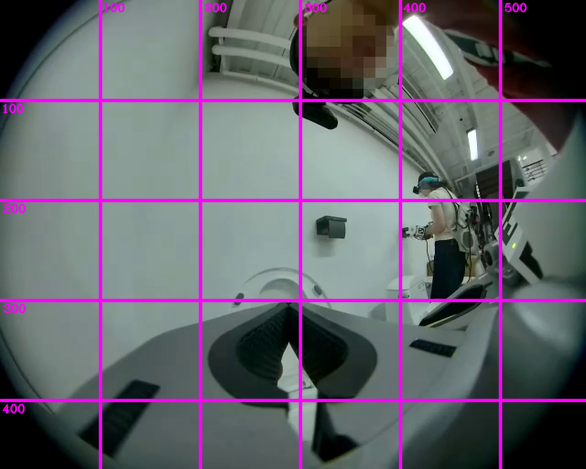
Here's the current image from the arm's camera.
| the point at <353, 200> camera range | 1.053 m |
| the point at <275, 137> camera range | 0.889 m |
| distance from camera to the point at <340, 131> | 1.235 m |
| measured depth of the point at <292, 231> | 0.792 m |
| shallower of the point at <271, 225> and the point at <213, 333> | the point at <213, 333> |
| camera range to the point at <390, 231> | 1.194 m |
